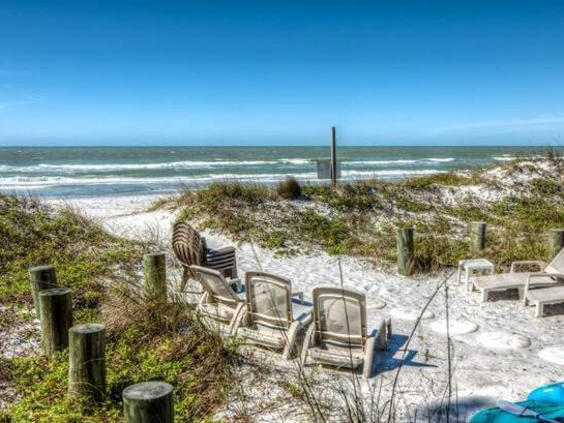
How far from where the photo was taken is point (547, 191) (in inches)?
684

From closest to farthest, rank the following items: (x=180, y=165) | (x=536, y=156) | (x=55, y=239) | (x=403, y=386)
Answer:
(x=403, y=386) → (x=55, y=239) → (x=536, y=156) → (x=180, y=165)

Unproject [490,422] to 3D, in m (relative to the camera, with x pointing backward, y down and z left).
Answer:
(-3.89, 1.54, -1.52)

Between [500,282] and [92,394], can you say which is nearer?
[92,394]

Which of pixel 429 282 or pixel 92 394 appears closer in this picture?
pixel 92 394

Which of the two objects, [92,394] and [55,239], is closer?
[92,394]

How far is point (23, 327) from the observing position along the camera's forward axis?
6.52 m

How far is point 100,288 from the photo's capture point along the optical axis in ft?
25.4

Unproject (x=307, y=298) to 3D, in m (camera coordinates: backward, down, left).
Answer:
(-8.40, 1.32, -0.41)

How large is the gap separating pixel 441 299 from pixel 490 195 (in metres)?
9.85

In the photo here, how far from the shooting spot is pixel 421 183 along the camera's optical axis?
55.9ft

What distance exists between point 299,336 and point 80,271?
4206mm

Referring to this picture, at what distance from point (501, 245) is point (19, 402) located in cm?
942

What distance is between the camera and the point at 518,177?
59.9 feet

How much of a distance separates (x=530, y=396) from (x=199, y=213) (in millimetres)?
10078

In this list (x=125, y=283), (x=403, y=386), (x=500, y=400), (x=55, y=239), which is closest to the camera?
(x=500, y=400)

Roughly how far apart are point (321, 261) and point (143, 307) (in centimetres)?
488

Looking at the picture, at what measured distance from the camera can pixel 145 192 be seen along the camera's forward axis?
924 inches

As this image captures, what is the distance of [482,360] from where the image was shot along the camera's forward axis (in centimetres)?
559

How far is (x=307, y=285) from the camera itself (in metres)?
9.14

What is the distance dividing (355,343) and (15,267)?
628cm

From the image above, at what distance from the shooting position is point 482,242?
422 inches

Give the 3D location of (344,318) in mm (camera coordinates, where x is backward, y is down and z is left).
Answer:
(-5468, 1063, -627)
